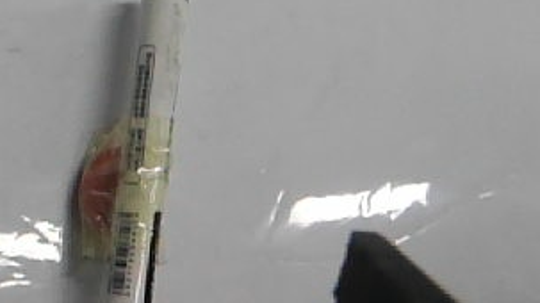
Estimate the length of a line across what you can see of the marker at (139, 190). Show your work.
Physical span: about 1.4 cm
Edge pixels: (119, 188), (165, 194)
Span in pixels = sqrt((165 - 119)^2 + (194 - 188)^2) = 46 px
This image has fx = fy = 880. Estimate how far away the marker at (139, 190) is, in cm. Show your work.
Distance = focal length * physical span / span in pixels = 880 * 1.4 / 46 = 26.8 cm
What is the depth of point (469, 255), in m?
0.35
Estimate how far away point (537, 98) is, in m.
0.38
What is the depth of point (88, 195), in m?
0.28
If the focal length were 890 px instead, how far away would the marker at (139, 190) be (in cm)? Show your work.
Distance = focal length * physical span / span in pixels = 890 * 1.4 / 46 = 27.1 cm
